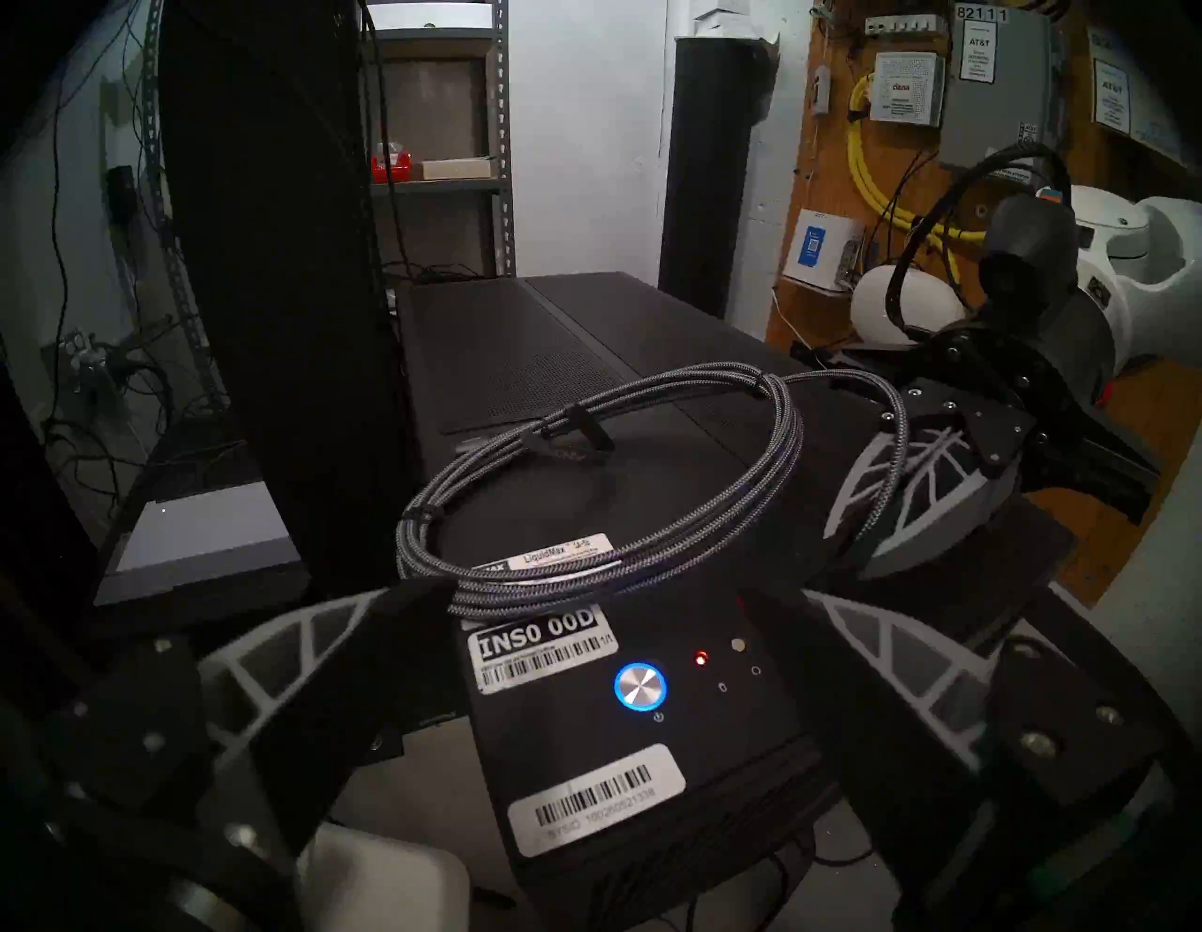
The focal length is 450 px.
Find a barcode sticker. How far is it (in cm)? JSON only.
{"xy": [596, 797], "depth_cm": 12.1}
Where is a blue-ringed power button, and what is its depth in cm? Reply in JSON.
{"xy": [639, 686], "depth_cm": 15.2}
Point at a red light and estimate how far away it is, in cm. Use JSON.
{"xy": [701, 660], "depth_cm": 16.1}
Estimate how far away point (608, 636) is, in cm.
16.7
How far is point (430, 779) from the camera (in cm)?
66.9
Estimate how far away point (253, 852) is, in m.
0.045
